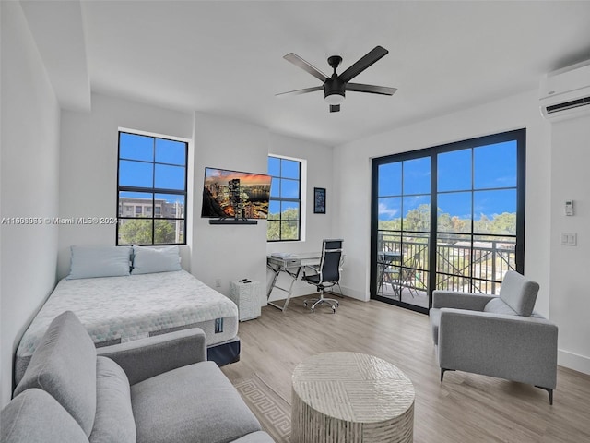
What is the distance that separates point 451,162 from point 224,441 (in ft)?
13.4

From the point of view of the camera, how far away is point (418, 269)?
438 centimetres

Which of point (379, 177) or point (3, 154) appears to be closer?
point (3, 154)

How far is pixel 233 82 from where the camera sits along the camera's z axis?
10.1ft

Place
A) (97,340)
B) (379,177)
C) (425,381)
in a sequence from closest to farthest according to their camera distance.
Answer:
1. (97,340)
2. (425,381)
3. (379,177)

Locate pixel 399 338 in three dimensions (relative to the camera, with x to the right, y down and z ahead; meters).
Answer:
(1.19, 1.33, 3.37)

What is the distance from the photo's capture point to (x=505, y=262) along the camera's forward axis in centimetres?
348

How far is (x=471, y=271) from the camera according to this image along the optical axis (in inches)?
149

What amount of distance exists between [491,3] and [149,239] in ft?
13.7

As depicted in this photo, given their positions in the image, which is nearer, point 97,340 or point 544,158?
point 97,340

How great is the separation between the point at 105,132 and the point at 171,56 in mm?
1583

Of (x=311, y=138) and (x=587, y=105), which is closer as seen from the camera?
(x=587, y=105)

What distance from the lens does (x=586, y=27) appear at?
2.15 m

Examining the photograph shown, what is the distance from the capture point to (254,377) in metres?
2.48

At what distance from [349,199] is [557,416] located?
378 cm

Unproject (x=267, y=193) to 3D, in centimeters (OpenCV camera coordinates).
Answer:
(-41, -42, 442)

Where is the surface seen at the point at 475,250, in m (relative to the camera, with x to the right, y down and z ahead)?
(2.28, 0.37, 3.74)

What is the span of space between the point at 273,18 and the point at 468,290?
3.74 metres

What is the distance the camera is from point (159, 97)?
350cm

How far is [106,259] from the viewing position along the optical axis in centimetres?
338

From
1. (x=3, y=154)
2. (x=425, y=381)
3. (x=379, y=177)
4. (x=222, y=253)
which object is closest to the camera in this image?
(x=3, y=154)

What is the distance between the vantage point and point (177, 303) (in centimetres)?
250

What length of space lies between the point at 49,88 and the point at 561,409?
16.1ft
